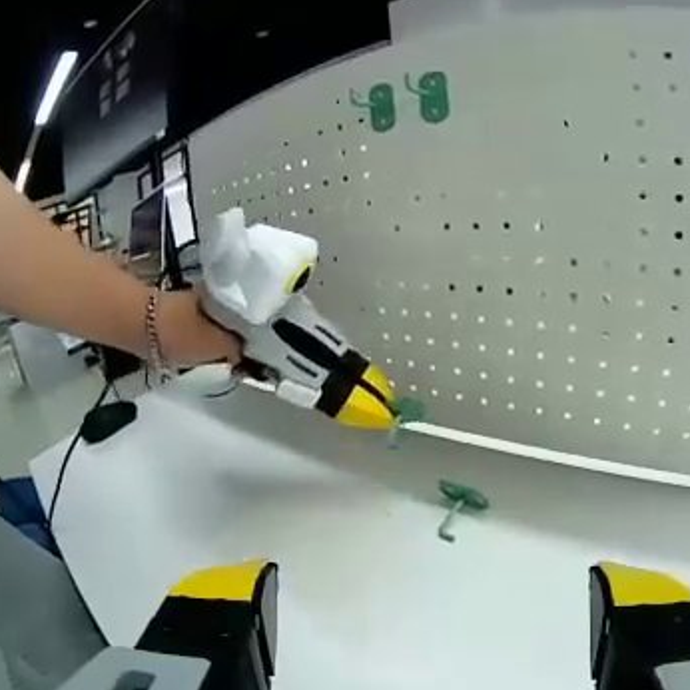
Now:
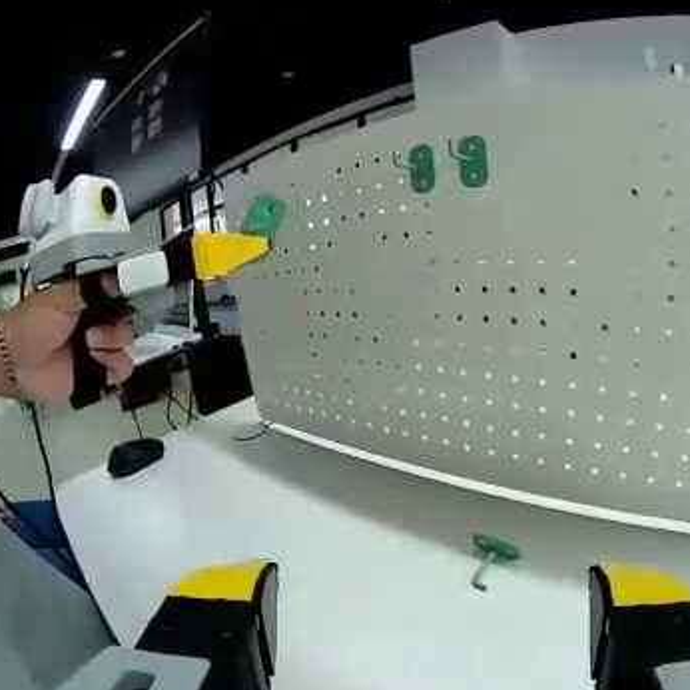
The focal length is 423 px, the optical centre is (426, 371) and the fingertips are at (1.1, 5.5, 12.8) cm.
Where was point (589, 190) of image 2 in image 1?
[555, 122]
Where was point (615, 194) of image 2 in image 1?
[584, 126]
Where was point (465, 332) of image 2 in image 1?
[428, 272]
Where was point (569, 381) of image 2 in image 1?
[537, 321]
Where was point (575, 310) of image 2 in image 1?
[542, 246]
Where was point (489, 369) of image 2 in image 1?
[454, 310]
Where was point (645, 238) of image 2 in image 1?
[615, 171]
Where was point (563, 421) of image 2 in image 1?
[532, 364]
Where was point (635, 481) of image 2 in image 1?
[610, 427]
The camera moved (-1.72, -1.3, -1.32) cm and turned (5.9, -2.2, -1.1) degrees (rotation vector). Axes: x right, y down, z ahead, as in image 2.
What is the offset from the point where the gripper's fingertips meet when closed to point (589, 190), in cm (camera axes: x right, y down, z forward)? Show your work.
Match in image 1: (555, 122)
Lens distortion: significant, but it mostly cancels in the depth
Without the rotation = (555, 122) rotated by (-5.9, 2.2, 1.1) degrees = (570, 177)
Parallax in x = 570 - 589 = -19 px
Pixels from centre = 570 - 426 = 144 px
Depth = (focal length × move right - pixels from centre × move ahead) / parallax = (423 × (-1.72) - 144 × (-1.32)) / (-19) = (-727.56 - (-190.08)) / (-19) = -537.48 / (-19) = 28.3 cm
Right of the camera ≈ 12.4 cm
Down from the camera ≈ -13.7 cm
Offset = (right, down, depth) - fingertips = (12.4, -13.7, 28.3) - (1.1, 5.5, 12.8) = (11.3, -19.2, 15.5) cm
Between the fingers? no
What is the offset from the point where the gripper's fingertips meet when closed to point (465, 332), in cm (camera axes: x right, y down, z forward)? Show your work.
Match in image 1: (428, 272)
Lens distortion: small
Without the rotation = (428, 272) rotated by (-5.9, 2.2, 1.1) degrees = (446, 317)
Parallax in x = 446 - 465 = -19 px
Pixels from centre = 446 - 426 = 20 px
Depth = (focal length × move right - pixels from centre × move ahead) / parallax = (423 × (-1.72) - 20 × (-1.32)) / (-19) = (-727.56 - (-26.4)) / (-19) = -701.16 / (-19) = 36.9 cm
Right of the camera = (x - centre x) × depth / focal length = (465 - 426) × 36.9 / 423 = 3.4 cm
Down from the camera = (y - centre y) × depth / focal length = (332 - 371) × 36.9 / 423 = -3.4 cm
Offset = (right, down, depth) - fingertips = (3.4, -3.4, 36.9) - (1.1, 5.5, 12.8) = (2.3, -8.9, 24.1) cm
Between the fingers? no
